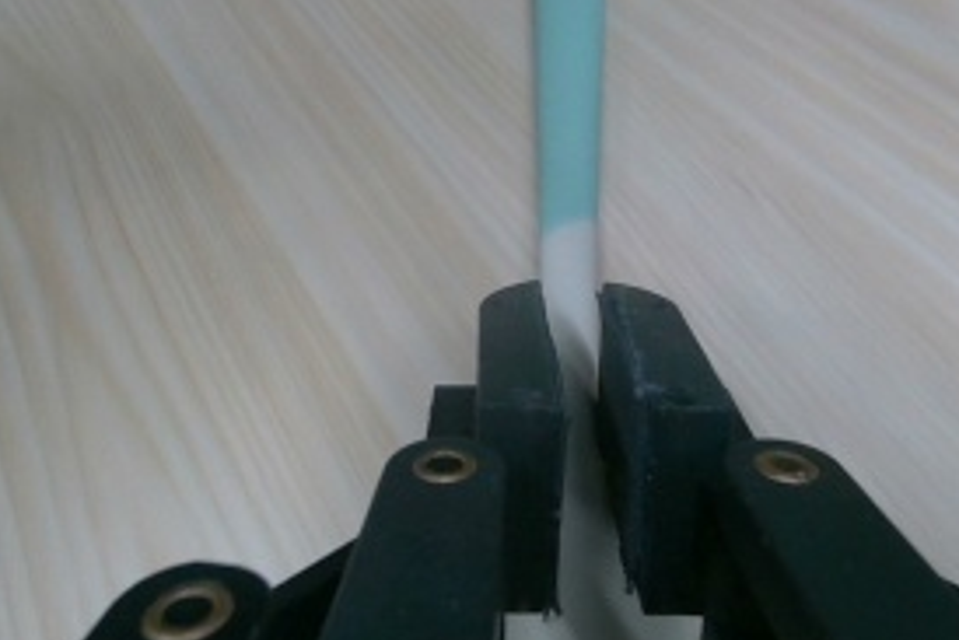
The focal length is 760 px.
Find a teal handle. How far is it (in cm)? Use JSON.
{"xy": [568, 75], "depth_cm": 14.7}
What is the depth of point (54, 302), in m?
0.134
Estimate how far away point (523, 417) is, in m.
0.073
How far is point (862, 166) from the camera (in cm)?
13.3
